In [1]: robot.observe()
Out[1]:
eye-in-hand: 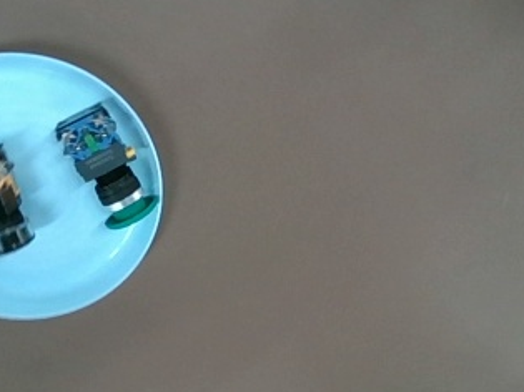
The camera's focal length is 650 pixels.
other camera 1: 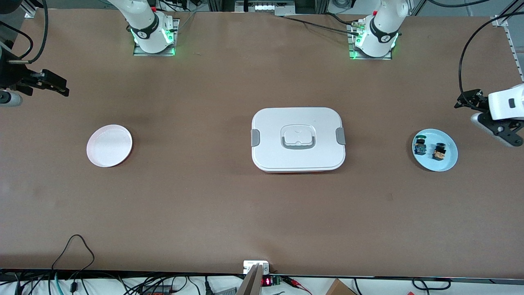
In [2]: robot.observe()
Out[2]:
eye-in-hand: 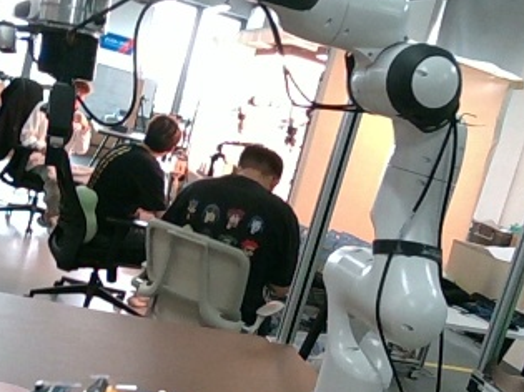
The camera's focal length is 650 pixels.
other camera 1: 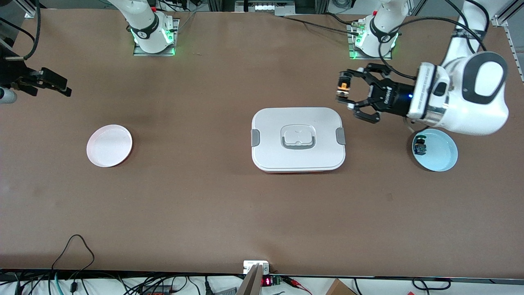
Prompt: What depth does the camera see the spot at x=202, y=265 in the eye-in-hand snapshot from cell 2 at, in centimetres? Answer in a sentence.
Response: The range from the camera to the spot at x=202, y=265 in the eye-in-hand snapshot from cell 2 is 235.5 centimetres.

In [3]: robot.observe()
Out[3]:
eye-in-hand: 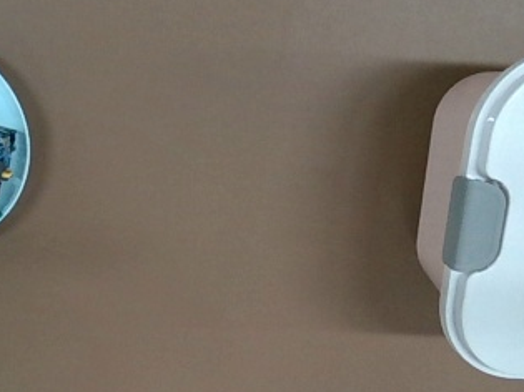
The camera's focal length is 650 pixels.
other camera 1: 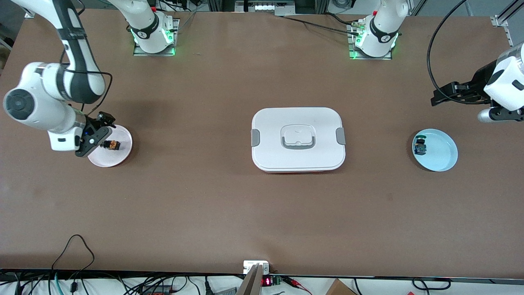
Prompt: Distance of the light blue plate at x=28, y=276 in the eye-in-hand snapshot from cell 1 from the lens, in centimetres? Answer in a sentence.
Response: The scene depth at the light blue plate at x=28, y=276 in the eye-in-hand snapshot from cell 1 is 44.7 centimetres.

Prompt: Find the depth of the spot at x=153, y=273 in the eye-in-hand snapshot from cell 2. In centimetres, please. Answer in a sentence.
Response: The distance from the camera to the spot at x=153, y=273 in the eye-in-hand snapshot from cell 2 is 246.1 centimetres.

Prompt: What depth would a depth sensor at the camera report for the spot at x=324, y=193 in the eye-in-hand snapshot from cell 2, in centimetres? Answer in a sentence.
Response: The estimated depth of the spot at x=324, y=193 in the eye-in-hand snapshot from cell 2 from the camera is 171.4 centimetres.

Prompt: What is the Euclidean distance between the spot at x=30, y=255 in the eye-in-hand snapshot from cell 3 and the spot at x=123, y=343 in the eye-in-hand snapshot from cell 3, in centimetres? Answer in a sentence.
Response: A straight line from the spot at x=30, y=255 in the eye-in-hand snapshot from cell 3 to the spot at x=123, y=343 in the eye-in-hand snapshot from cell 3 would be 12.1 centimetres long.

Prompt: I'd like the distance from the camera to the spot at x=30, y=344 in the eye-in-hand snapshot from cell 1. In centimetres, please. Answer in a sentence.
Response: The picture puts the spot at x=30, y=344 in the eye-in-hand snapshot from cell 1 at a depth of 46.7 centimetres.

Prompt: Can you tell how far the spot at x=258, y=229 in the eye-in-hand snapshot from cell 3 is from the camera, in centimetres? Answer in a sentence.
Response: The estimated depth of the spot at x=258, y=229 in the eye-in-hand snapshot from cell 3 from the camera is 58.9 centimetres.

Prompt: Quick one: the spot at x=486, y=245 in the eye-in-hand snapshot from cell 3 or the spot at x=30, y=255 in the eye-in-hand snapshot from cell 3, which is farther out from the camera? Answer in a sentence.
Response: Of the spot at x=30, y=255 in the eye-in-hand snapshot from cell 3 and the spot at x=486, y=245 in the eye-in-hand snapshot from cell 3, the one farther from the camera is the spot at x=30, y=255 in the eye-in-hand snapshot from cell 3.

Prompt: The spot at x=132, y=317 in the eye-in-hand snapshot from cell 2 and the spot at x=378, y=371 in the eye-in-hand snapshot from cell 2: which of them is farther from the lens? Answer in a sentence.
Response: Depth comparison of the spot at x=132, y=317 in the eye-in-hand snapshot from cell 2 and the spot at x=378, y=371 in the eye-in-hand snapshot from cell 2: the farther is the spot at x=132, y=317 in the eye-in-hand snapshot from cell 2.

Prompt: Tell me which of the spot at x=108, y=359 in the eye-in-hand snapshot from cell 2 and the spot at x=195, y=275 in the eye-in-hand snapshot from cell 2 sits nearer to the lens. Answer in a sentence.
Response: Looking at the spot at x=108, y=359 in the eye-in-hand snapshot from cell 2 and the spot at x=195, y=275 in the eye-in-hand snapshot from cell 2, the camera sits closer to the spot at x=108, y=359 in the eye-in-hand snapshot from cell 2.

